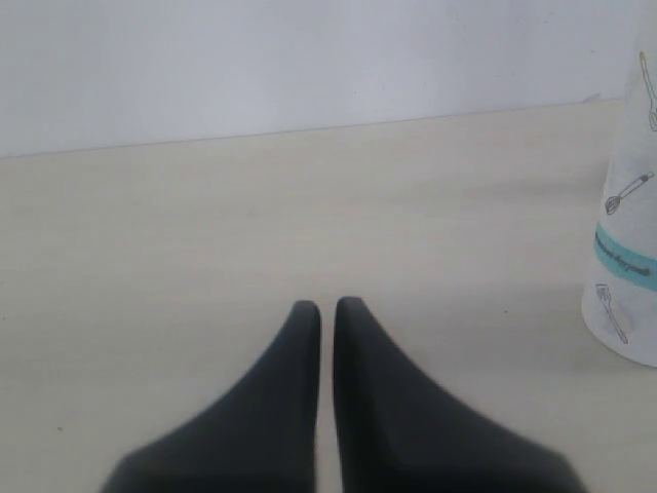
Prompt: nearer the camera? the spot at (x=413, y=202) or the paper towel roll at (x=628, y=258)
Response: The paper towel roll at (x=628, y=258), I think.

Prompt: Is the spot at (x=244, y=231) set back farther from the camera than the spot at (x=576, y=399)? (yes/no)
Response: Yes

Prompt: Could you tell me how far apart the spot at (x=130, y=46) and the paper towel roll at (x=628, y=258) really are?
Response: It comes to 54.9cm.

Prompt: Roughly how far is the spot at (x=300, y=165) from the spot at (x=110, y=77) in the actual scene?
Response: They're about 25.6cm apart.

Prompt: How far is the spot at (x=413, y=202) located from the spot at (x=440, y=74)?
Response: Close to 21.9cm.

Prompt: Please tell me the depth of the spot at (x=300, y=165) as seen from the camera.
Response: 57.9cm from the camera.

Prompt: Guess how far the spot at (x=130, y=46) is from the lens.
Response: Its depth is about 59.2cm.

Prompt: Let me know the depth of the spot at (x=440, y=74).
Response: Estimated at 62.6cm.

